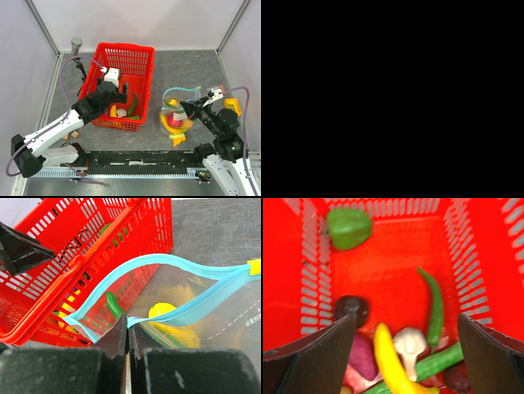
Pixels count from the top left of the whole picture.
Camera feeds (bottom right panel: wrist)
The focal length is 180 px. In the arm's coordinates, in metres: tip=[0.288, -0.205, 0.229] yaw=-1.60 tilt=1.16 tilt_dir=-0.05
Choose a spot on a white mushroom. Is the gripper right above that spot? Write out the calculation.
White mushroom: pixel (410, 342)
Where the gripper would land: (402, 334)
Error right in the image: about 0.014 m
Error up in the image: about -0.016 m
Image right, in the arm's axes = (cos(yaw), sin(yaw)) = (cos(-1.60), sin(-1.60)) = (-0.029, -1.000)
Image up, in the arm's axes = (-sin(yaw), cos(yaw)) = (1.000, -0.029)
Move = error right * image right + error up * image up = 0.014 * (-0.029, -1.000) + (-0.016) * (1.000, -0.029) = (-0.016, -0.014) m
Target = tip + move = (0.288, -0.205) + (-0.016, -0.014) = (0.272, -0.219) m
Length of the move = sqrt((-0.016)^2 + (-0.014)^2) = 0.021 m
Lined up (within 0.02 m)? 0.021 >= 0.02, so no
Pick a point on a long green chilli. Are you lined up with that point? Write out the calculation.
Long green chilli: pixel (435, 306)
Where the gripper would land: (402, 334)
Error right in the image: about 0.064 m
Error up in the image: about 0.052 m
Image right, in the arm's axes = (cos(yaw), sin(yaw)) = (cos(-1.60), sin(-1.60)) = (-0.029, -1.000)
Image up, in the arm's axes = (-sin(yaw), cos(yaw)) = (1.000, -0.029)
Move = error right * image right + error up * image up = 0.064 * (-0.029, -1.000) + 0.052 * (1.000, -0.029) = (0.050, -0.066) m
Target = tip + move = (0.288, -0.205) + (0.050, -0.066) = (0.338, -0.271) m
Length of the move = sqrt(0.050^2 + (-0.066)^2) = 0.083 m
Lined up (within 0.02 m)? 0.083 >= 0.02, so no
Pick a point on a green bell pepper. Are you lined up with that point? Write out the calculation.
Green bell pepper: pixel (349, 228)
Where the gripper would land: (402, 334)
Error right in the image: about -0.102 m
Error up in the image: about 0.194 m
Image right, in the arm's axes = (cos(yaw), sin(yaw)) = (cos(-1.60), sin(-1.60)) = (-0.029, -1.000)
Image up, in the arm's axes = (-sin(yaw), cos(yaw)) = (1.000, -0.029)
Move = error right * image right + error up * image up = -0.102 * (-0.029, -1.000) + 0.194 * (1.000, -0.029) = (0.197, 0.096) m
Target = tip + move = (0.288, -0.205) + (0.197, 0.096) = (0.485, -0.109) m
Length of the move = sqrt(0.197^2 + 0.096^2) = 0.219 m
Lined up (within 0.02 m)? 0.219 >= 0.02, so no
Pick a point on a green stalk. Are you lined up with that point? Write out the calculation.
Green stalk: pixel (436, 362)
Where the gripper would land: (402, 334)
Error right in the image: about 0.060 m
Error up in the image: about -0.049 m
Image right, in the arm's axes = (cos(yaw), sin(yaw)) = (cos(-1.60), sin(-1.60)) = (-0.029, -1.000)
Image up, in the arm's axes = (-sin(yaw), cos(yaw)) = (1.000, -0.029)
Move = error right * image right + error up * image up = 0.060 * (-0.029, -1.000) + (-0.049) * (1.000, -0.029) = (-0.051, -0.059) m
Target = tip + move = (0.288, -0.205) + (-0.051, -0.059) = (0.237, -0.264) m
Length of the move = sqrt((-0.051)^2 + (-0.059)^2) = 0.078 m
Lined up (within 0.02 m)? 0.078 >= 0.02, so no
